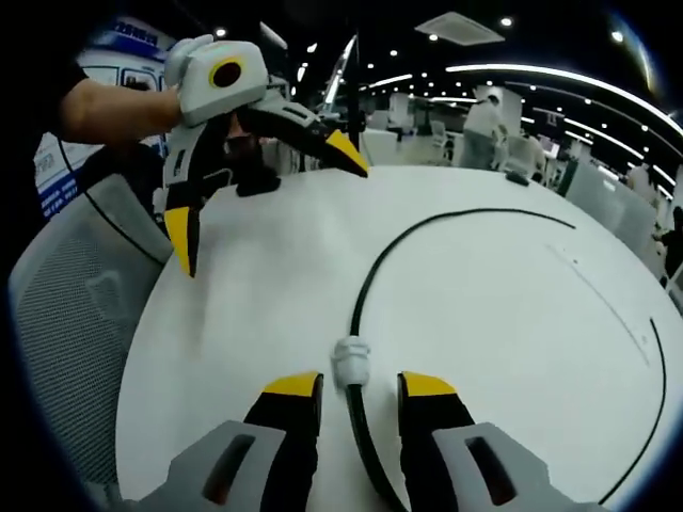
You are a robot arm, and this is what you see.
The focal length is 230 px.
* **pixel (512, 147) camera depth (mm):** 2435
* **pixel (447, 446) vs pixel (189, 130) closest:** pixel (447, 446)
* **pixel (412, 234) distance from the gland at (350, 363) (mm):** 209
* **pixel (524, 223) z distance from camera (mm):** 346
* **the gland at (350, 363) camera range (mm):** 132
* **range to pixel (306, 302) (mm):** 196
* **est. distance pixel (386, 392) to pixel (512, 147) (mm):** 3858
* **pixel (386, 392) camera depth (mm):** 130
